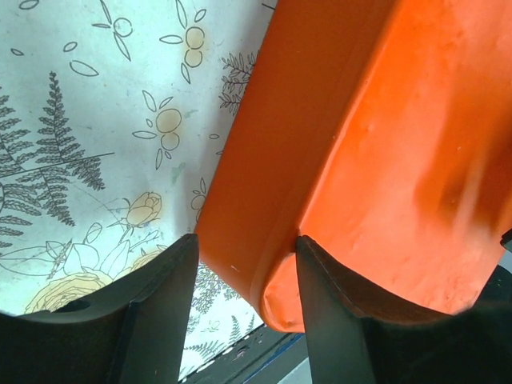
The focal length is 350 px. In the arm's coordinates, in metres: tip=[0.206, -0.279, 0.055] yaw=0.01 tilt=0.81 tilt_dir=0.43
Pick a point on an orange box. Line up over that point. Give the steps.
Orange box: at (411, 116)
Spot straight below the gripper: (247, 239)
Error right in the image ~ 0.073 m
Error up in the image ~ 0.044 m
Image right, in the arm's axes = (cos(yaw), sin(yaw)) = (cos(0.01), sin(0.01)) = (1.000, 0.010)
Image up, in the arm's axes = (-sin(yaw), cos(yaw)) = (-0.010, 1.000)
Move = error right * image right + error up * image up = 0.073 * (1.000, 0.010) + 0.044 * (-0.010, 1.000) = (0.073, 0.045) m
Target = tip + move = (0.206, -0.279) + (0.073, 0.045) = (0.279, -0.234) m
Distance to move = sqrt(0.073**2 + 0.045**2) = 0.086 m
Lined up to begin with (within 0.02 m)? 0.086 >= 0.02, so no
